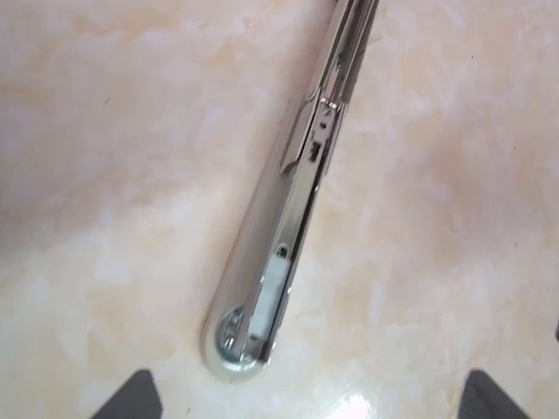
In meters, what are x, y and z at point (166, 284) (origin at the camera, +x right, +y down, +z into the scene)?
(-0.056, 0.034, 0.216)

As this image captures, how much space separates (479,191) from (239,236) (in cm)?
18.5

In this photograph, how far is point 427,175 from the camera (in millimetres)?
280

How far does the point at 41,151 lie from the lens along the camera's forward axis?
0.20m

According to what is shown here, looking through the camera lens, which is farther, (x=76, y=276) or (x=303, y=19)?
(x=303, y=19)

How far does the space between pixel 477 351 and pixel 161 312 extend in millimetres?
208

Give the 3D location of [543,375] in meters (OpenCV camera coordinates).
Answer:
(0.193, 0.111, 0.298)

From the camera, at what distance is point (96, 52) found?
214 mm

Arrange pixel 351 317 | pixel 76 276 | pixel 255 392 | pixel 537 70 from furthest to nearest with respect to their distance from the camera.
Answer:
pixel 537 70 > pixel 351 317 > pixel 255 392 > pixel 76 276

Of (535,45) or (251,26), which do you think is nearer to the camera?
(251,26)

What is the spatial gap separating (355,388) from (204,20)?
220 millimetres

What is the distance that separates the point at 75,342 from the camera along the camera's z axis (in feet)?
0.66

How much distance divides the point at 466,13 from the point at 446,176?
0.442 feet

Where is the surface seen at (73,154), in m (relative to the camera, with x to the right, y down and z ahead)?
(-0.100, -0.026, 0.206)

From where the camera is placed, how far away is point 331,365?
0.24m

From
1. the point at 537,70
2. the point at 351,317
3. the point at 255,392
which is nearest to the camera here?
the point at 255,392

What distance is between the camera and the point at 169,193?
22.0 cm

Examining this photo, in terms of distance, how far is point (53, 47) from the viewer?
0.21 metres

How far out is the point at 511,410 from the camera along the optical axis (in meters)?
0.08

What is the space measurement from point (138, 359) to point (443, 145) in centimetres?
23.0

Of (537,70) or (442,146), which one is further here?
(537,70)

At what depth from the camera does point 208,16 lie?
0.24 meters

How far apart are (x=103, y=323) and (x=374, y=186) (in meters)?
0.17
